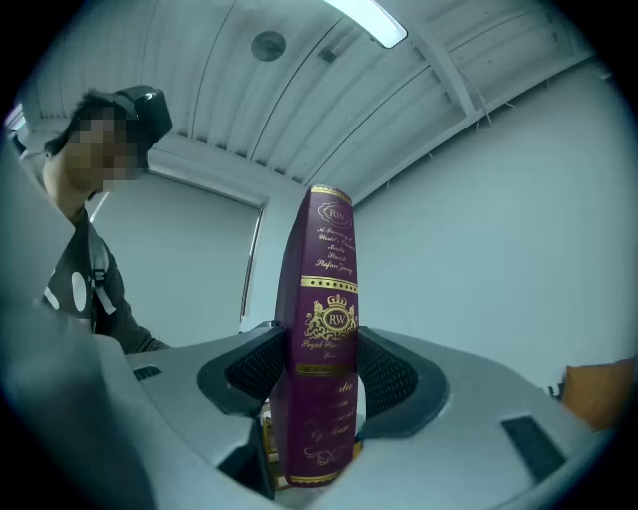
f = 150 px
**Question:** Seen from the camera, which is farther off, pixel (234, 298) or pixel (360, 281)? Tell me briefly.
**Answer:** Farther: pixel (360, 281)

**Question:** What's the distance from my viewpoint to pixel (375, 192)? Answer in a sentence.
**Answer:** It's 1.68 m away.

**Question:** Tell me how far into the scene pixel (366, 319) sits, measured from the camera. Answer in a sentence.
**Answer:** I'd say 1.40 m.

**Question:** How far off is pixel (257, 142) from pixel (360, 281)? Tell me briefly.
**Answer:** ~1.78 m

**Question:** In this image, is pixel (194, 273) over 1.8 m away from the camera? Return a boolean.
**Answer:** False

